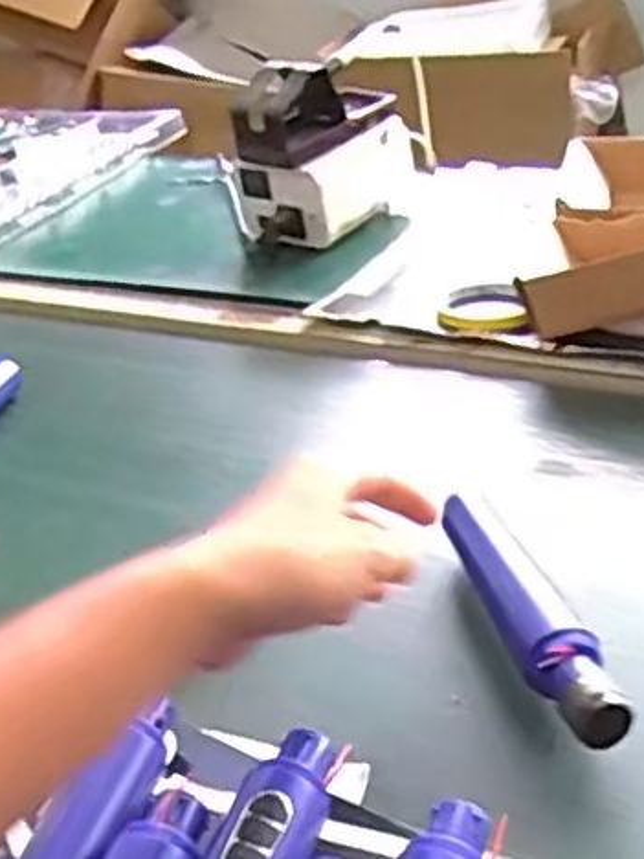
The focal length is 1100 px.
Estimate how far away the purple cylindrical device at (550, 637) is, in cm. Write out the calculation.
Endpoints: (442, 512), (624, 737)
Real size: about 15.1 cm
Size in the image = sqrt((624 - 442)^2 + (737 - 512)^2) = 289 px
Depth = focal length * real size / size in the image = 1100 * 15.1 / 289 = 57.5 cm
